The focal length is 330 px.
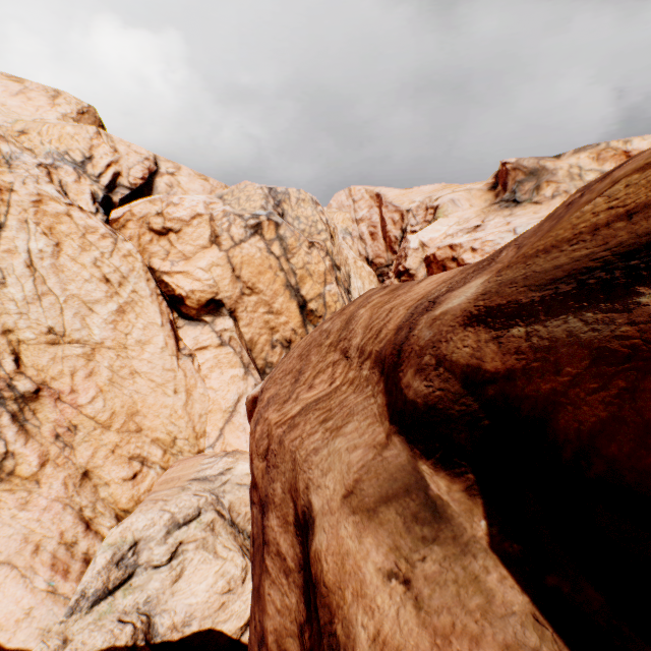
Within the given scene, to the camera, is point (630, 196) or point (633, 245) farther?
point (630, 196)

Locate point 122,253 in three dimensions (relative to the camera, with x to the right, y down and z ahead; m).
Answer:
(-13.22, -4.67, 21.20)

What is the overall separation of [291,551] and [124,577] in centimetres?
1180

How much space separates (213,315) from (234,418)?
27.2 ft

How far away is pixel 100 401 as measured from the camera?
16.8 meters

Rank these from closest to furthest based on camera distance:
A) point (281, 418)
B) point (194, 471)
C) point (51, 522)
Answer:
1. point (281, 418)
2. point (51, 522)
3. point (194, 471)

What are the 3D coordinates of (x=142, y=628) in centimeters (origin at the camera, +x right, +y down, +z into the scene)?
(-630, 1044, 1123)

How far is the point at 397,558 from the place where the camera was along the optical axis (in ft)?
9.23

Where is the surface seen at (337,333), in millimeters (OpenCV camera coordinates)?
(228, 148, 6336)

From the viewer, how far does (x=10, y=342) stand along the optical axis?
1481cm

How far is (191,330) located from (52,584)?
1548 cm

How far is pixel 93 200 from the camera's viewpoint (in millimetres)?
22359

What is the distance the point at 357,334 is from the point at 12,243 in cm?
1950

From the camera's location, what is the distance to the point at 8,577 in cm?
1086

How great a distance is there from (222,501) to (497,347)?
51.4 ft

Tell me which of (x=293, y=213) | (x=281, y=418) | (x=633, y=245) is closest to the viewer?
(x=633, y=245)

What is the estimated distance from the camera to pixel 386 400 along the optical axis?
14.1ft

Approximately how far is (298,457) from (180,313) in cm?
2331

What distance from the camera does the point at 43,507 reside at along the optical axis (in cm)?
1298

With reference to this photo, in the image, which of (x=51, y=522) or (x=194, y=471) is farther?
(x=194, y=471)

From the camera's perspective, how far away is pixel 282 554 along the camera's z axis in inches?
182

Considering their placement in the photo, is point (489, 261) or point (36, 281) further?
point (36, 281)

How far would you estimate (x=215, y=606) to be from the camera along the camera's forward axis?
41.1 ft
